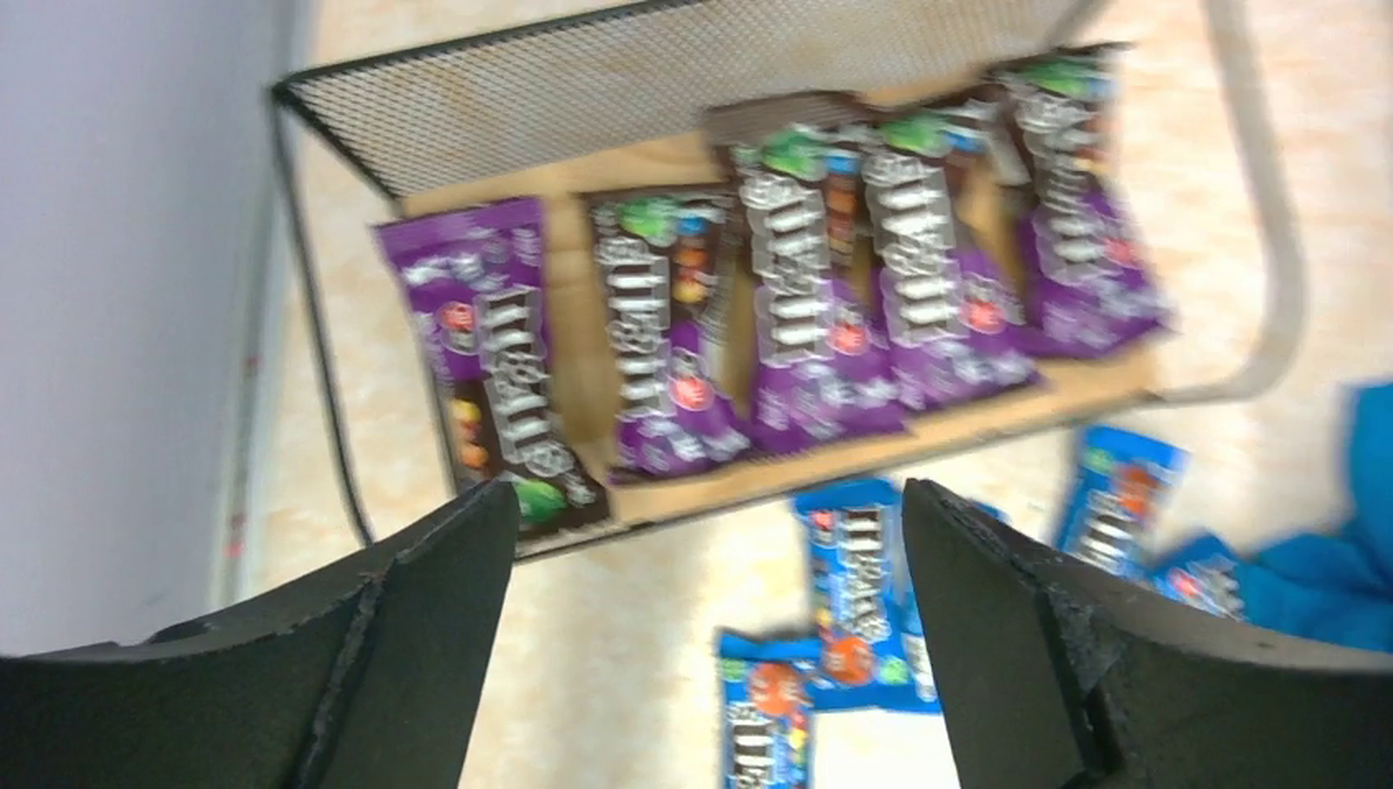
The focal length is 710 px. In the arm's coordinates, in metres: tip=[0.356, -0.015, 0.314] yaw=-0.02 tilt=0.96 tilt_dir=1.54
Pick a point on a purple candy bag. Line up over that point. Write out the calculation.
Purple candy bag: at (1094, 308)
Where the gripper would land: (704, 476)
Gap right in the picture ~ 0.151 m
Gap up in the picture ~ 0.064 m
Picture right, in the arm's axes = (cos(yaw), sin(yaw)) = (cos(-0.02), sin(-0.02)) = (1.000, -0.020)
Picture up, in the arm's axes = (-sin(yaw), cos(yaw)) = (0.020, 1.000)
Move = gap right * picture right + gap up * picture up = 0.151 * (1.000, -0.020) + 0.064 * (0.020, 1.000) = (0.152, 0.061) m
New position = tip + move = (0.356, -0.015) + (0.152, 0.061) = (0.508, 0.046) m
Distance to move = sqrt(0.152**2 + 0.061**2) = 0.164 m
Lined up before moving (within 0.02 m)? 0.164 >= 0.02, so no
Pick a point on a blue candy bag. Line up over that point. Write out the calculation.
Blue candy bag: at (766, 666)
Where the gripper would land: (704, 476)
Gap right in the picture ~ 0.038 m
Gap up in the picture ~ -0.116 m
Picture right, in the arm's axes = (cos(yaw), sin(yaw)) = (cos(-0.02), sin(-0.02)) = (1.000, -0.020)
Picture up, in the arm's axes = (-sin(yaw), cos(yaw)) = (0.020, 1.000)
Move = gap right * picture right + gap up * picture up = 0.038 * (1.000, -0.020) + (-0.116) * (0.020, 1.000) = (0.036, -0.117) m
New position = tip + move = (0.356, -0.015) + (0.036, -0.117) = (0.392, -0.132) m
Distance to move = sqrt(0.036**2 + (-0.117)**2) = 0.122 m
Lined up before moving (within 0.02 m)? 0.122 >= 0.02, so no
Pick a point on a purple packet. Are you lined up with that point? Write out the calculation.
Purple packet: at (654, 226)
Where the gripper would land: (704, 476)
Gap right in the picture ~ -0.019 m
Gap up in the picture ~ 0.095 m
Picture right, in the arm's axes = (cos(yaw), sin(yaw)) = (cos(-0.02), sin(-0.02)) = (1.000, -0.020)
Picture up, in the arm's axes = (-sin(yaw), cos(yaw)) = (0.020, 1.000)
Move = gap right * picture right + gap up * picture up = -0.019 * (1.000, -0.020) + 0.095 * (0.020, 1.000) = (-0.017, 0.095) m
New position = tip + move = (0.356, -0.015) + (-0.017, 0.095) = (0.339, 0.080) m
Distance to move = sqrt((-0.017)**2 + 0.095**2) = 0.097 m
Lined up (within 0.02 m)? 0.097 >= 0.02, so no
